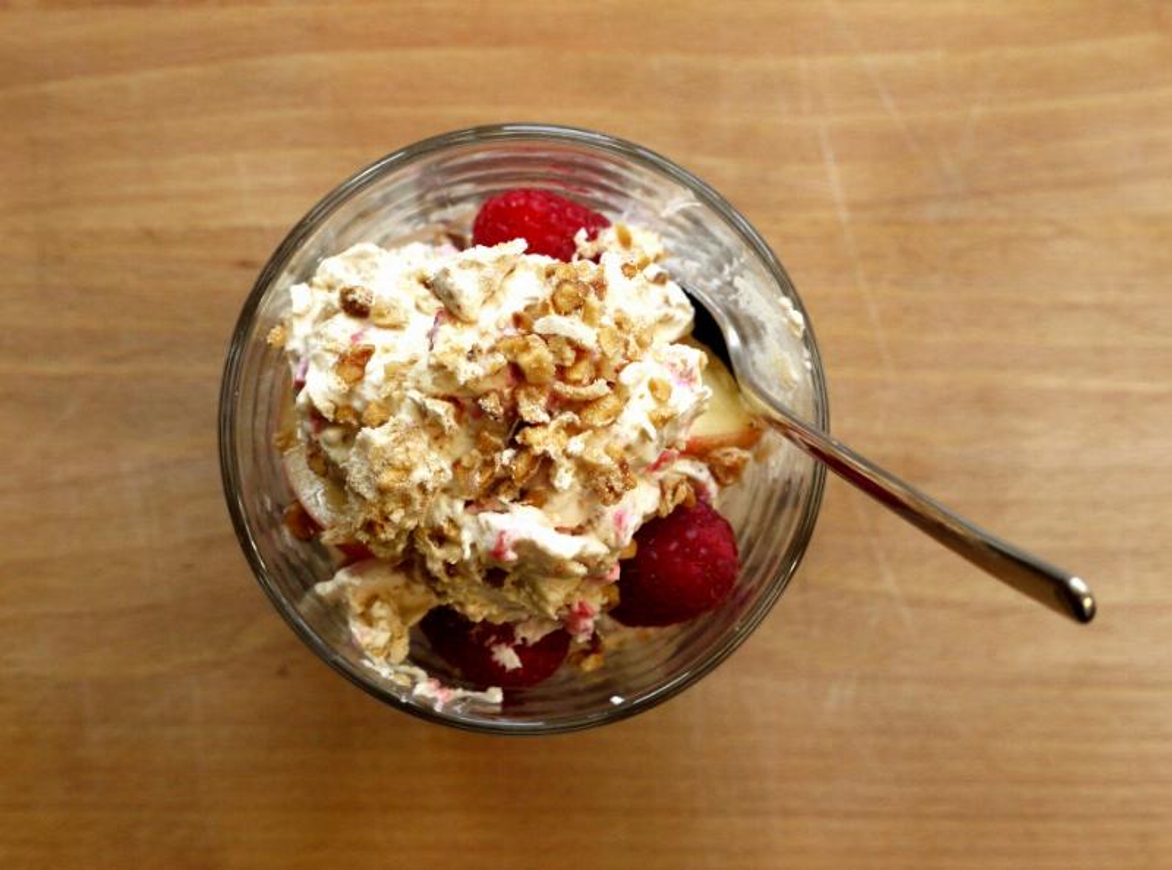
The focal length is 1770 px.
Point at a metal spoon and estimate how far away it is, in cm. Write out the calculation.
Location: (885, 484)
Edge pixels: (686, 290), (1087, 621)
Span in pixels = sqrt((1087 - 686)^2 + (621 - 290)^2) = 520 px
True span ≈ 7.4 cm
Distance from the camera = focal length * true span / span in pixels = 1770 * 7.4 / 520 = 25.2 cm
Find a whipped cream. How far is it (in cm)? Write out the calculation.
Location: (492, 425)
Edge pixels: (317, 588), (659, 267)
Span in pixels = sqrt((659 - 317)^2 + (588 - 267)^2) = 469 px
True span ≈ 7.0 cm
Distance from the camera = focal length * true span / span in pixels = 1770 * 7.0 / 469 = 26.4 cm
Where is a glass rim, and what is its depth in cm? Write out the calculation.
Location: (402, 163)
Edge pixels: (366, 167), (683, 686)
Span in pixels = sqrt((683 - 366)^2 + (686 - 167)^2) = 608 px
True span ≈ 10.1 cm
Distance from the camera = focal length * true span / span in pixels = 1770 * 10.1 / 608 = 29.4 cm
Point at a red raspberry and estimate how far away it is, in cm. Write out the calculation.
Location: (482, 645)
Edge pixels: (424, 631), (560, 665)
Span in pixels = sqrt((560 - 424)^2 + (665 - 631)^2) = 140 px
True span ≈ 2.3 cm
Distance from the camera = focal length * true span / span in pixels = 1770 * 2.3 / 140 = 29.1 cm
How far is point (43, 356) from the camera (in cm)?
31.8
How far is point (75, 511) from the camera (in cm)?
31.8
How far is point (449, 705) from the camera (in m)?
0.290
